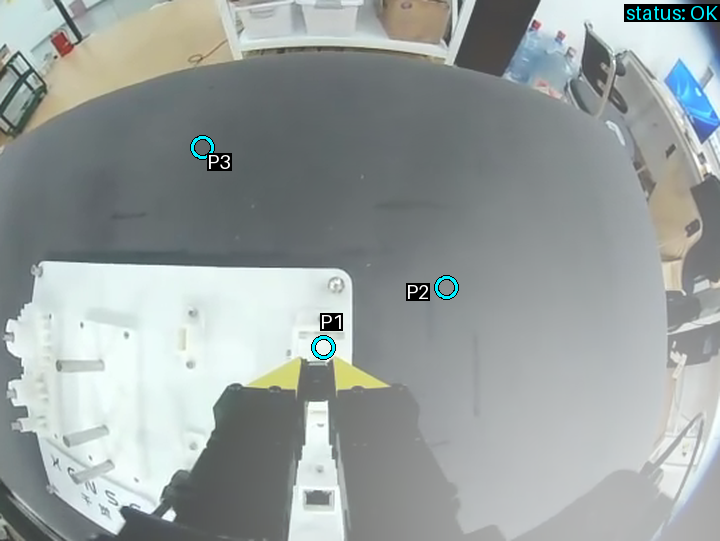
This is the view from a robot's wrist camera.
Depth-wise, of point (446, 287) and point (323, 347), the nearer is point (323, 347).
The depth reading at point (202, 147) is 0.181 meters.
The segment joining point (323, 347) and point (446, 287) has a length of 0.087 meters.
